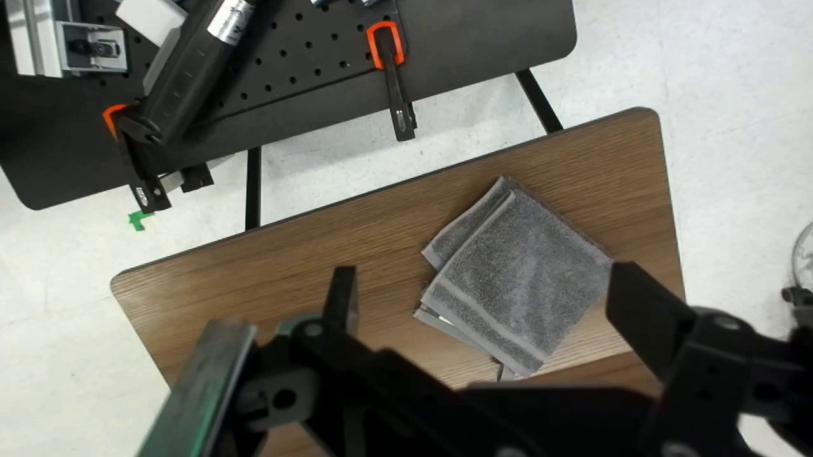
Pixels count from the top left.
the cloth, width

Approximately 19.6 cm

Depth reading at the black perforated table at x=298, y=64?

Approximately 45.9 cm

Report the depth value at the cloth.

Approximately 52.5 cm

